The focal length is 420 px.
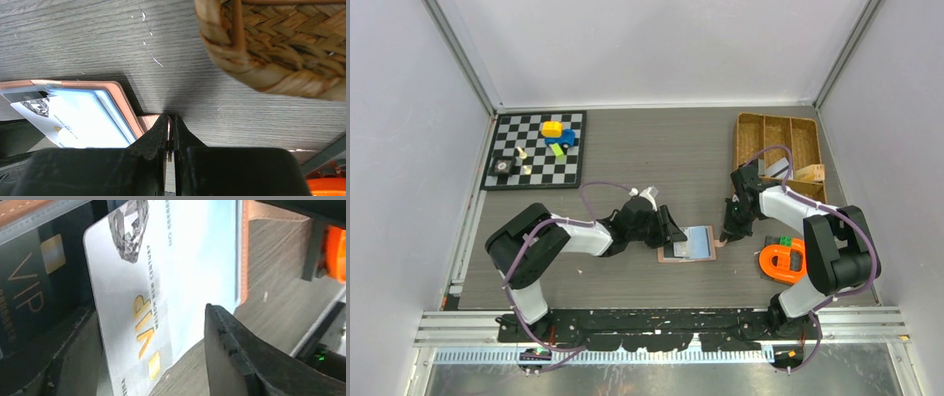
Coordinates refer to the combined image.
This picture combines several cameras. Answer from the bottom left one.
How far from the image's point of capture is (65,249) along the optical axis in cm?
13.3

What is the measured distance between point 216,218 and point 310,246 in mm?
179

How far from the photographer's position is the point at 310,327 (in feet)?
1.387

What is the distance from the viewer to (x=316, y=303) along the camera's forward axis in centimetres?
41.5

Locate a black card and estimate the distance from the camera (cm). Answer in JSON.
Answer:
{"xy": [30, 283], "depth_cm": 12.5}

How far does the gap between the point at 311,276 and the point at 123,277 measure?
0.238 metres

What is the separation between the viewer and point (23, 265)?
121 millimetres

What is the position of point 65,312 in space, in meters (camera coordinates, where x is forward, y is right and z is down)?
(0.140, -0.036, 0.004)

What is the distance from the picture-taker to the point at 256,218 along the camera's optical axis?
23.5 cm

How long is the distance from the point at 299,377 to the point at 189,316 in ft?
0.400

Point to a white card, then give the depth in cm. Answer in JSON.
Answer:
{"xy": [146, 259], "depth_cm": 16.1}

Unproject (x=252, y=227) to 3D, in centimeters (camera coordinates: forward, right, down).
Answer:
(25.2, 4.8, -4.3)

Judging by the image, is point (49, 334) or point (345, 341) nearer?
point (49, 334)

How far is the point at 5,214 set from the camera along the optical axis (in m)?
0.118

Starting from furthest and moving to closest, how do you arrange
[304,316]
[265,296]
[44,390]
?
[304,316], [265,296], [44,390]

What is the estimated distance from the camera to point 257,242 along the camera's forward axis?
26.5 cm

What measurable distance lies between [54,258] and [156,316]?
6.1 centimetres

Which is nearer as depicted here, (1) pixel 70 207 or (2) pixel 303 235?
(1) pixel 70 207

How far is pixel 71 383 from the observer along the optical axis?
10.0cm
